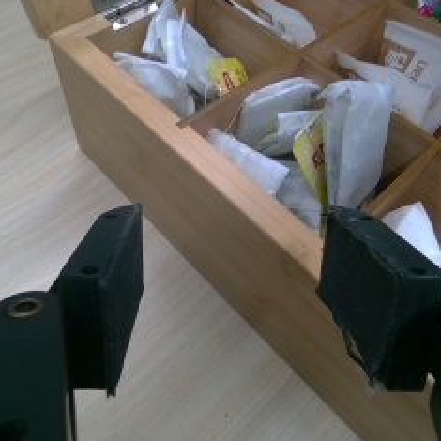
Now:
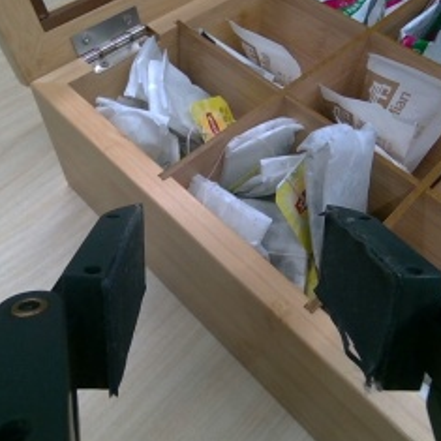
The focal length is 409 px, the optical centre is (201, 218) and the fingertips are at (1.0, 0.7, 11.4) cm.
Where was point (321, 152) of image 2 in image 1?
[341, 99]
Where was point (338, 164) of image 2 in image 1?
[358, 112]
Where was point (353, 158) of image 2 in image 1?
[373, 108]
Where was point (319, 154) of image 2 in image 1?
[339, 102]
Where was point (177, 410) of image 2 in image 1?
[185, 366]
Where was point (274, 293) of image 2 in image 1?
[291, 236]
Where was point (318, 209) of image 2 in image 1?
[335, 159]
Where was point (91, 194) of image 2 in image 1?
[102, 155]
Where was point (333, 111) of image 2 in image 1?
[348, 76]
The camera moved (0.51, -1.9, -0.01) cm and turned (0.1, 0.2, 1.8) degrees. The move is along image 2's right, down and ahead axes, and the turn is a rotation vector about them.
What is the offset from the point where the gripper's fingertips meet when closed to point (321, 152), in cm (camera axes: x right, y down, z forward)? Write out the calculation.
Same point in image 1: (341, 99)
Lens distortion: small
With the camera's turn undone = (341, 99) rotated by (-0.1, -0.2, -1.8) degrees = (336, 96)
Disparity in y = 96 - 152 = -56 px
Pixels from centre = 96 - 218 = -122 px
Depth = (focal length * move down - pixels from centre * move ahead) / disparity = (409 * (-1.9) - (-122) * (-0.01)) / (-56) = (-777.1 - 1.22) / (-56) = -778.32 / (-56) = 13.9 cm
Right of the camera = (x - centre x) * depth / focal length = (321 - 201) * 13.9 / 409 = 4.1 cm
Down from the camera = (y - centre y) * depth / focal length = (152 - 218) * 13.9 / 409 = -2.2 cm
From the fingertips = (right, down, depth) - fingertips = (4.1, -2.2, 13.9) - (1.0, 0.7, 11.4) = (3.1, -2.9, 2.5) cm
Between the fingers? no
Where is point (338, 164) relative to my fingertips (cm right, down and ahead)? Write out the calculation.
Same point in image 1: (358, 112)
Lens distortion: small
With the camera's turn undone = (358, 112) rotated by (-0.1, -0.2, -1.8) degrees = (353, 108)
Disparity in y = 108 - 164 = -56 px
Pixels from centre = 108 - 218 = -110 px
Depth = (focal length * move down - pixels from centre * move ahead) / disparity = (409 * (-1.9) - (-110) * (-0.01)) / (-56) = (-777.1 - 1.1) / (-56) = -778.2 / (-56) = 13.9 cm
Right of the camera = (x - centre x) * depth / focal length = (338 - 201) * 13.9 / 409 = 4.7 cm
Down from the camera = (y - centre y) * depth / focal length = (164 - 218) * 13.9 / 409 = -1.8 cm
From the fingertips = (right, down, depth) - fingertips = (4.7, -1.8, 13.9) - (1.0, 0.7, 11.4) = (3.7, -2.5, 2.5) cm
Between the fingers? no
